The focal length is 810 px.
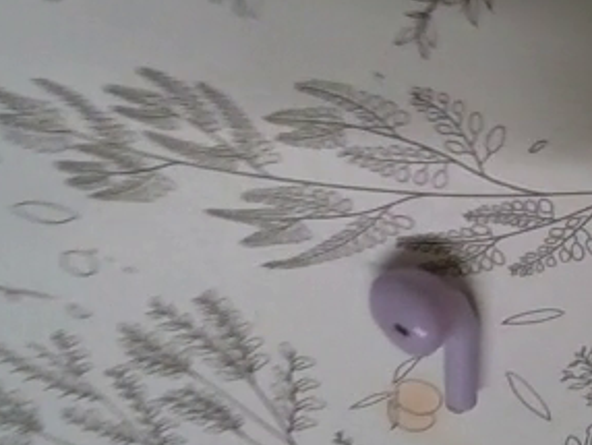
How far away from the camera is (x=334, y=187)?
0.453 ft

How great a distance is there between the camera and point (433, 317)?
5.33 inches

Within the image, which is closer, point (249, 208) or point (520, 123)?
point (520, 123)

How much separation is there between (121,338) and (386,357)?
0.175 ft

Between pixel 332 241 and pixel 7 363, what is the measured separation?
0.079m

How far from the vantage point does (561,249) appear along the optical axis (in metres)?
0.133

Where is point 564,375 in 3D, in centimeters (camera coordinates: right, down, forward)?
(5.0, 2.9, 14.5)

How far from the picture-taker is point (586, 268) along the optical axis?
0.133 meters

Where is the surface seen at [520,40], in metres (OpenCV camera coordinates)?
(0.033, -0.027, 0.118)

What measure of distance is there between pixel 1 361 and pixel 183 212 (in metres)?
0.059

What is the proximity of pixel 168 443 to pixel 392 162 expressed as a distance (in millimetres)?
85

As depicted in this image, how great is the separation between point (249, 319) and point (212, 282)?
0.033 ft

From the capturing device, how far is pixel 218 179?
0.143 m

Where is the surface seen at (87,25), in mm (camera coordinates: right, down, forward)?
(-32, -31, 135)

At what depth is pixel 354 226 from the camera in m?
0.141

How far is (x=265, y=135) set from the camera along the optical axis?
0.137 m

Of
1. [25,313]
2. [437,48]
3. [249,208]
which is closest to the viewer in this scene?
[437,48]

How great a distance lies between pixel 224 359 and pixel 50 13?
0.229ft

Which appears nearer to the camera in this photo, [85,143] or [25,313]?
[85,143]

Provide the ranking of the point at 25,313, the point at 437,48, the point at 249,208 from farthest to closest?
1. the point at 25,313
2. the point at 249,208
3. the point at 437,48

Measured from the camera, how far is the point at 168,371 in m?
0.168

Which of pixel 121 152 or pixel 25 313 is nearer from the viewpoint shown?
pixel 121 152

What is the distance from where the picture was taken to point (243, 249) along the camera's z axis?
5.87 inches
